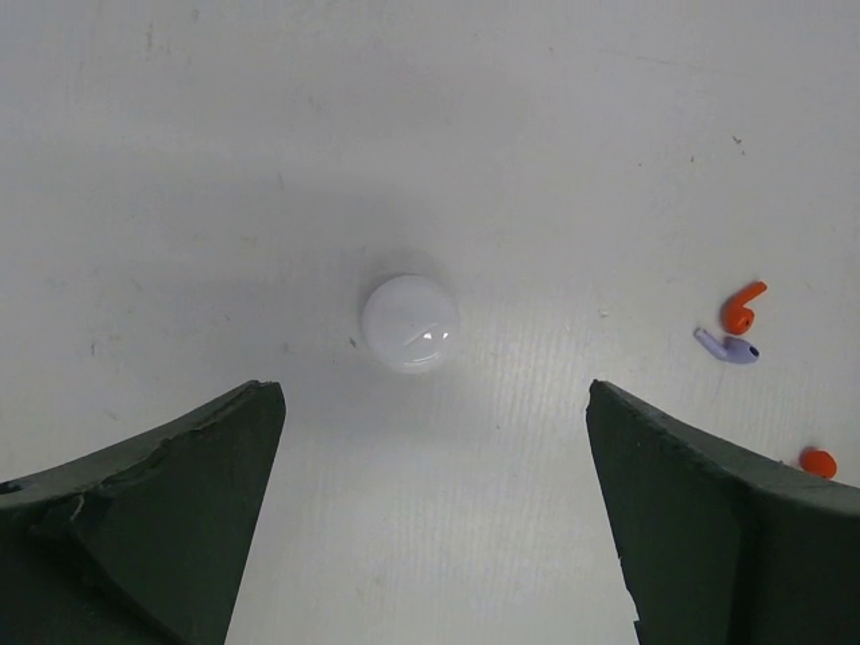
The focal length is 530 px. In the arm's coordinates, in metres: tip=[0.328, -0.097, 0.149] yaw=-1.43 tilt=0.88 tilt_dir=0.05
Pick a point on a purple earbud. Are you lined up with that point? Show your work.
Purple earbud: pixel (735, 350)
Going straight down, the gripper lands at: (410, 363)
Error right in the picture ≈ 0.175 m
Error up in the picture ≈ 0.005 m
Picture right, in the arm's axes = (cos(yaw), sin(yaw)) = (cos(-1.43), sin(-1.43)) = (0.140, -0.990)
Picture up, in the arm's axes = (-sin(yaw), cos(yaw)) = (0.990, 0.140)
Move = error right × picture right + error up × picture up = 0.175 × (0.140, -0.990) + 0.005 × (0.990, 0.140) = (0.029, -0.173) m
Goal = tip + move = (0.328, -0.097) + (0.029, -0.173) = (0.357, -0.270) m
Length of the move = √(0.029² + (-0.173)²) = 0.175 m
Lined up (within 0.02 m)? 0.175 ≥ 0.02, so no
